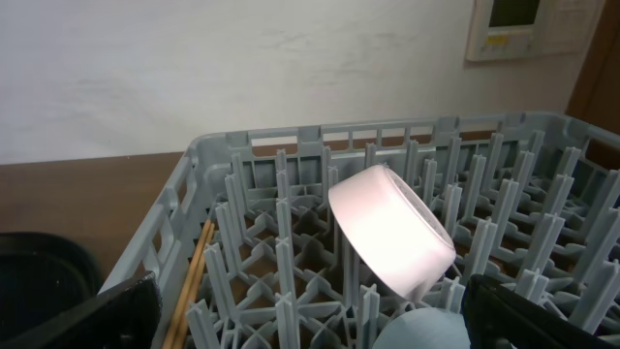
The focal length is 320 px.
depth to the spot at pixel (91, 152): 61.7cm
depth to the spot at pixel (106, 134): 60.1cm
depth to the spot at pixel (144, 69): 55.1cm
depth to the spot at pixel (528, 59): 59.2cm
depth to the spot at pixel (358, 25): 54.4cm
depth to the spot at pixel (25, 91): 55.4cm
